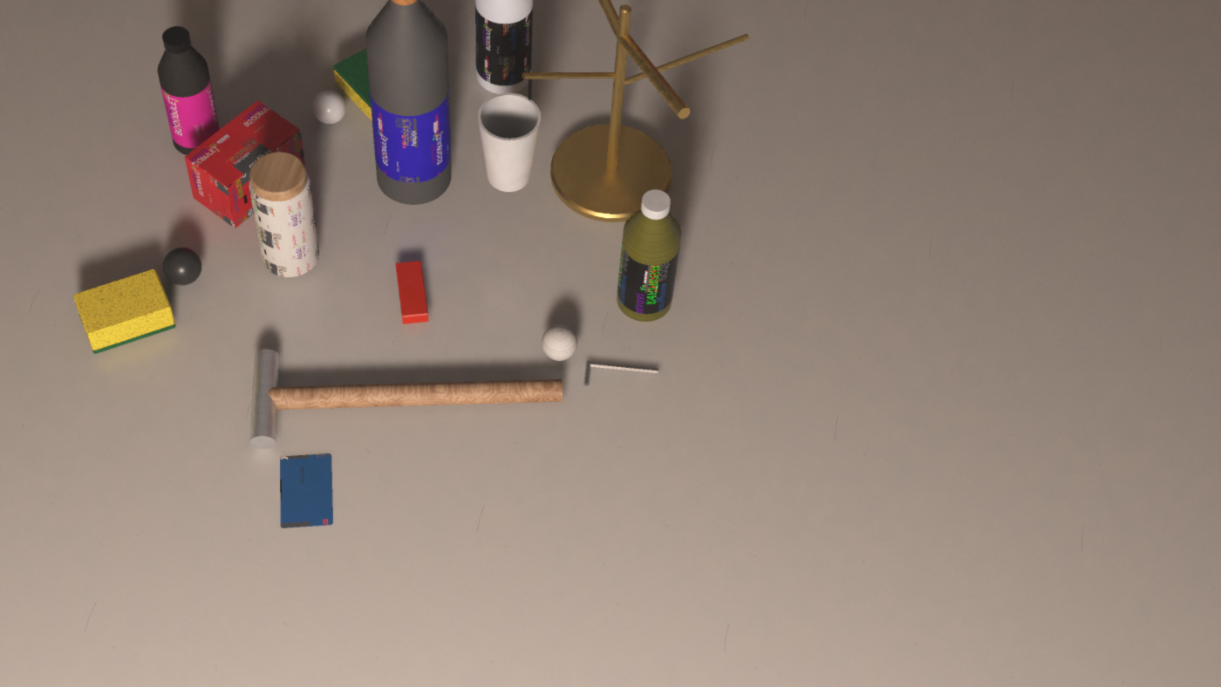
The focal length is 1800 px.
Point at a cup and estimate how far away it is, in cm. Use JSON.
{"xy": [508, 139], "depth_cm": 193.0}
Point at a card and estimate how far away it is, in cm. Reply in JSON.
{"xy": [306, 491], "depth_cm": 187.9}
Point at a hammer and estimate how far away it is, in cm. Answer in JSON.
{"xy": [377, 395], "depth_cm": 192.4}
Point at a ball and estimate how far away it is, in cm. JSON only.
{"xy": [559, 343], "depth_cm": 196.0}
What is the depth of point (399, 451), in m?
1.914
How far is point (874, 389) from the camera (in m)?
1.992
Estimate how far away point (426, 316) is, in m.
2.001
